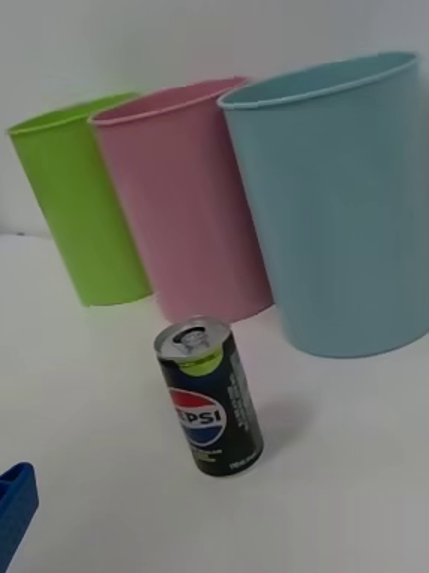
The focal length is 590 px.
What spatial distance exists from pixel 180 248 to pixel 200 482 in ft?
0.81

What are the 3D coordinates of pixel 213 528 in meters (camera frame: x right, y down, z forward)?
(0.000, 0.154, 0.370)

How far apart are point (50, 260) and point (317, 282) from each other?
0.60 m

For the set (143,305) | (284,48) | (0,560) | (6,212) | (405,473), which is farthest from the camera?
(6,212)

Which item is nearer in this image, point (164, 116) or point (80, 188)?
point (164, 116)

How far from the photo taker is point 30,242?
1093mm

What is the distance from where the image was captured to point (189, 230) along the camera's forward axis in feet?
1.88

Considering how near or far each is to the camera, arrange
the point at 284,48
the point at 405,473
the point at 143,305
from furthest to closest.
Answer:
the point at 143,305
the point at 284,48
the point at 405,473

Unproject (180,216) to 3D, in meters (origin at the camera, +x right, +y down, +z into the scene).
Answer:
(-0.031, -0.066, 0.567)

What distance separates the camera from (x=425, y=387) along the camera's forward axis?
43.9 centimetres

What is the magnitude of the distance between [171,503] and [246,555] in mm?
76

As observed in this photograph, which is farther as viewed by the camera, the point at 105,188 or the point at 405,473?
the point at 105,188

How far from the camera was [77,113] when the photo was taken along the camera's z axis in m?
0.77

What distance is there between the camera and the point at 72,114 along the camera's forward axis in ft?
2.53

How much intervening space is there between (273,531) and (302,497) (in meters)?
0.03

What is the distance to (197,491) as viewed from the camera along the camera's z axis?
1.329 feet

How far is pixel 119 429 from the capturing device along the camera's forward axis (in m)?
0.50

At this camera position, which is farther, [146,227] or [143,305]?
[143,305]

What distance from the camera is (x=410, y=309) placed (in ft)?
1.59

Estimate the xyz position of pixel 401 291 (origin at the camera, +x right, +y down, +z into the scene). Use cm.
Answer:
(15.3, 0.4, 47.4)

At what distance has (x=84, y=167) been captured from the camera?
656mm

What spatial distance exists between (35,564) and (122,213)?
1.315ft

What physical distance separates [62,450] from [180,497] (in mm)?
135
